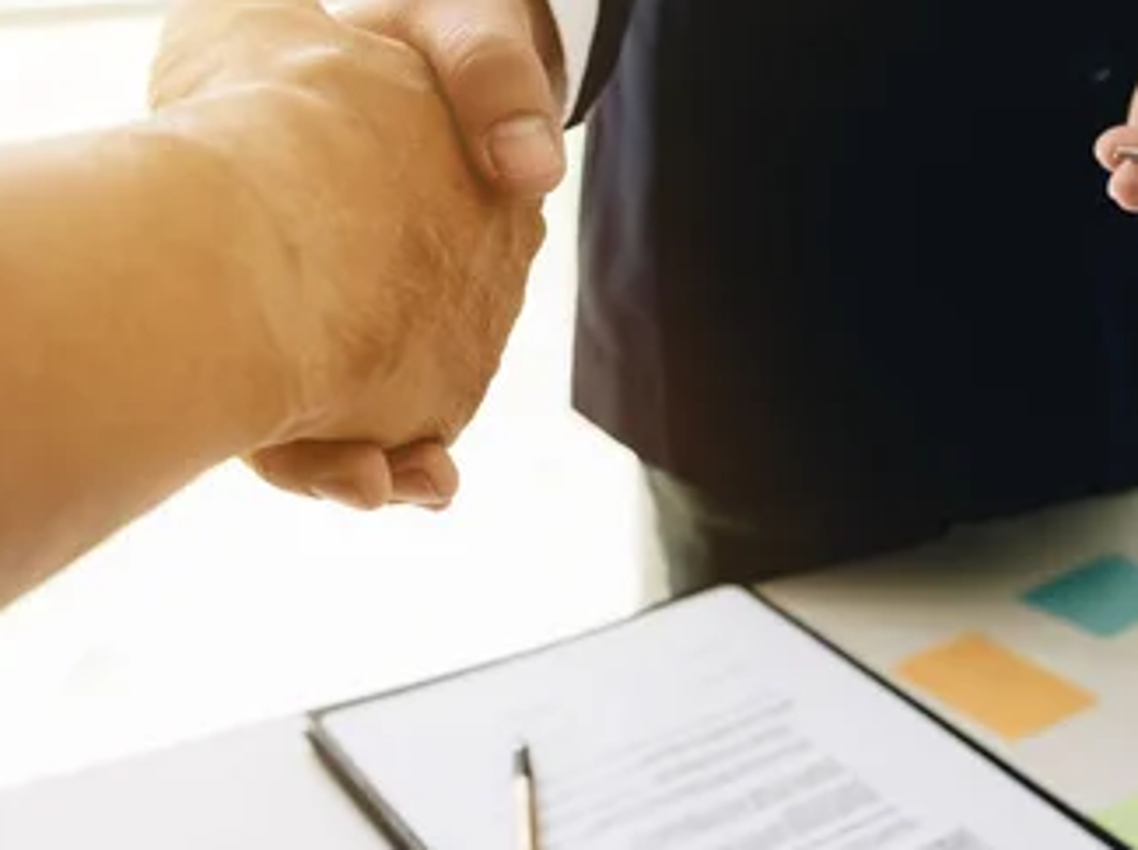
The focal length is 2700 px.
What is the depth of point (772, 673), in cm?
98.1
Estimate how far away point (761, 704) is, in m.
0.960
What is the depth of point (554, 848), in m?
0.879
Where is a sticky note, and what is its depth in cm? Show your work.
Position in the image: (996, 687)
Edge pixels: (905, 662), (1090, 708)
Apparent size = sqrt((1090 - 905)^2 + (708 - 662)^2) = 191 px
True size: about 7.0 cm
Depth = focal length * true size / apparent size = 2700 * 7.0 / 191 = 99.0 cm
